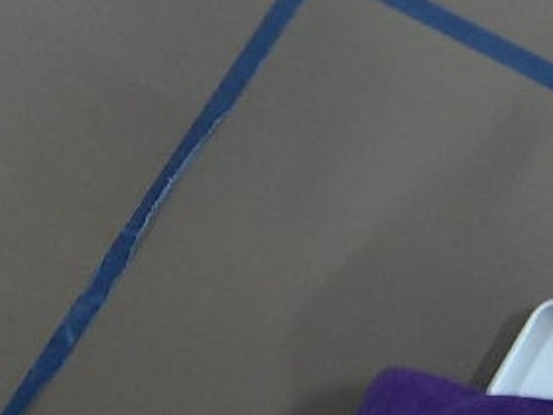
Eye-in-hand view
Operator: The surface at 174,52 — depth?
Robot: around 363 mm
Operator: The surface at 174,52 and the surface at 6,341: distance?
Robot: around 131 mm
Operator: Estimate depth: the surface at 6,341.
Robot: around 348 mm
